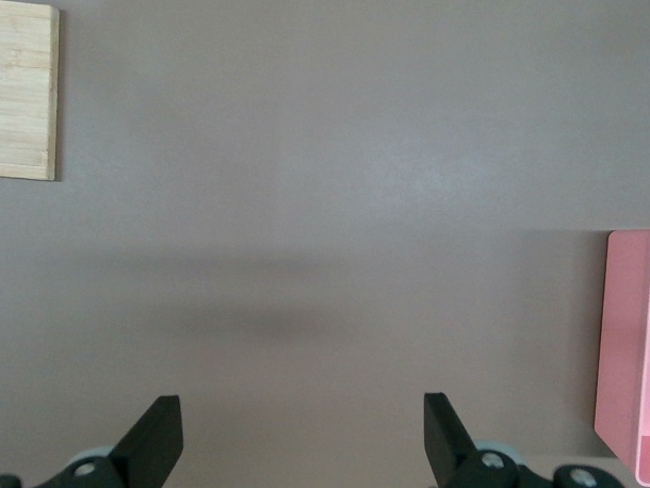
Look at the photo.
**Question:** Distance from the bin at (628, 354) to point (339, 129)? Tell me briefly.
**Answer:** Best guess: 48.1 cm.

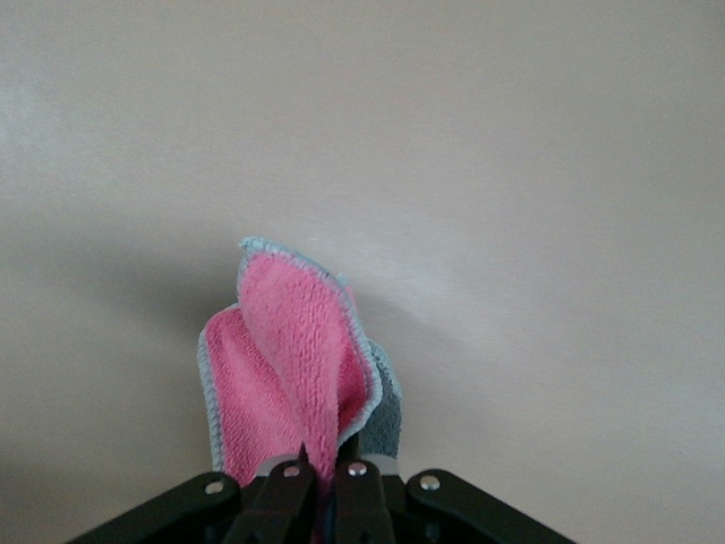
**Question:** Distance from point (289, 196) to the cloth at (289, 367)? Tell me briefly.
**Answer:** Best guess: 12.9 cm.

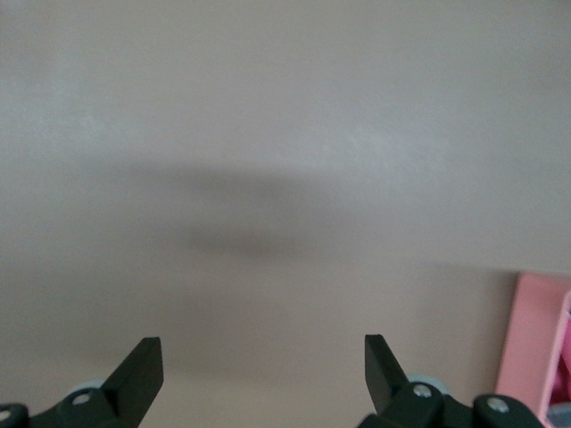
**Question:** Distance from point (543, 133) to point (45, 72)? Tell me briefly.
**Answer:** Best guess: 68.3 cm.

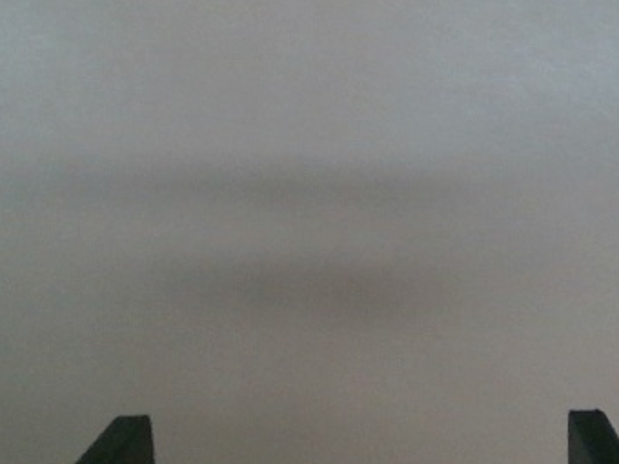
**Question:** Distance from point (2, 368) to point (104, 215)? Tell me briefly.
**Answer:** Best guess: 16.5 cm.

